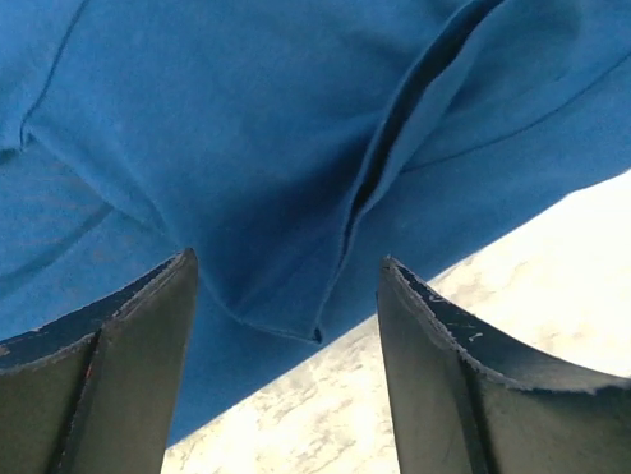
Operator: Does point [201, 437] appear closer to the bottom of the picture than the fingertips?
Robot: Yep.
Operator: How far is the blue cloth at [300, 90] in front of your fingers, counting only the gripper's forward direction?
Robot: I'd say 6.8 centimetres.
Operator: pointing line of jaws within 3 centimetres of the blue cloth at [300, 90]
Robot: Yep
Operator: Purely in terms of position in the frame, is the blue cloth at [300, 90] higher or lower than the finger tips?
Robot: In the frame, the blue cloth at [300, 90] appears higher than the finger tips.
